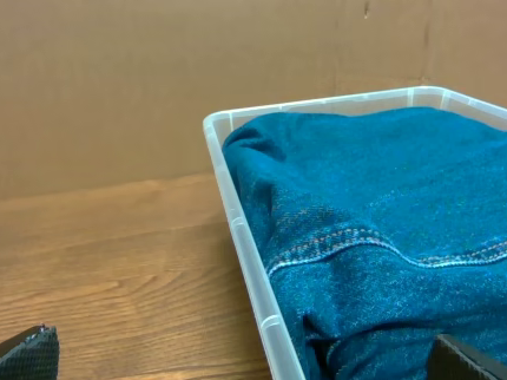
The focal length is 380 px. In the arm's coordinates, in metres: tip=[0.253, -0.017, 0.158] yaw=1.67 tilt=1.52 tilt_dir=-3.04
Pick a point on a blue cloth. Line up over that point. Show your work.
Blue cloth: at (432, 220)
Spot straight below the gripper: below the picture
Offset right in the picture ≈ 0.111 m
Offset up in the picture ≈ 0.129 m
Picture right, in the arm's axes = (cos(yaw), sin(yaw)) = (cos(1.67), sin(1.67)) = (-0.099, 0.995)
Picture up, in the arm's axes = (-sin(yaw), cos(yaw)) = (-0.995, -0.099)
Move = offset right × picture right + offset up × picture up = 0.111 × (-0.099, 0.995) + 0.129 × (-0.995, -0.099) = (-0.139, 0.098) m
New position = tip + move = (0.253, -0.017) + (-0.139, 0.098) = (0.114, 0.081) m
Distance to move = √((-0.139)² + 0.098²) = 0.170 m
Lined up to begin with (within 0.02 m)? 0.170 ≥ 0.02, so no
